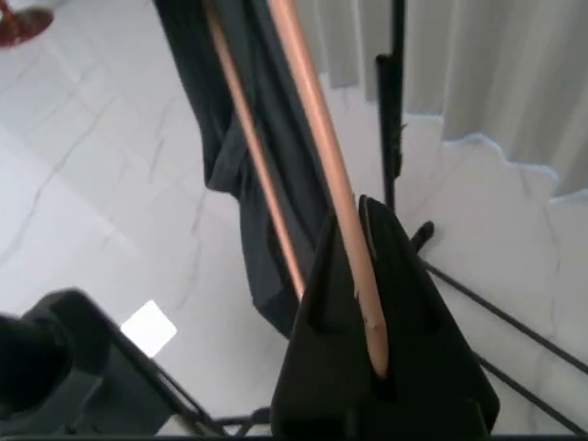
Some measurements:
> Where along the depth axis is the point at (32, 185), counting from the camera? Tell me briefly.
The depth is 174 centimetres.
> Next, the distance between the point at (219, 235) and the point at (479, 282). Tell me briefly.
Just about 87 centimetres.
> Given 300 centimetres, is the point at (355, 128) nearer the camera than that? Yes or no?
Yes
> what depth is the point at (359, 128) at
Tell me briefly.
The camera is 156 centimetres from the point at (359, 128).
